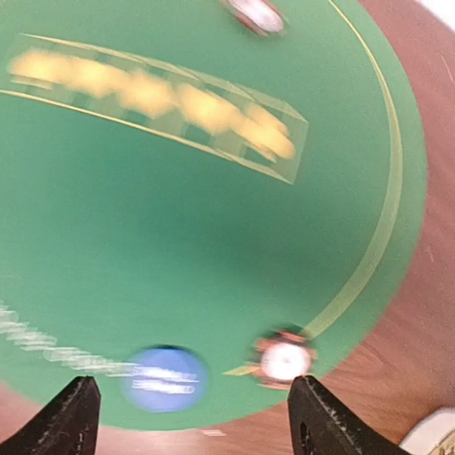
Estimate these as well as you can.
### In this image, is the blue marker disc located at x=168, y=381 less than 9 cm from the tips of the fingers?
No

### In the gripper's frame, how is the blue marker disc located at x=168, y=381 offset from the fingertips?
1.6 cm to the left / 9.1 cm down / 7.9 cm forward

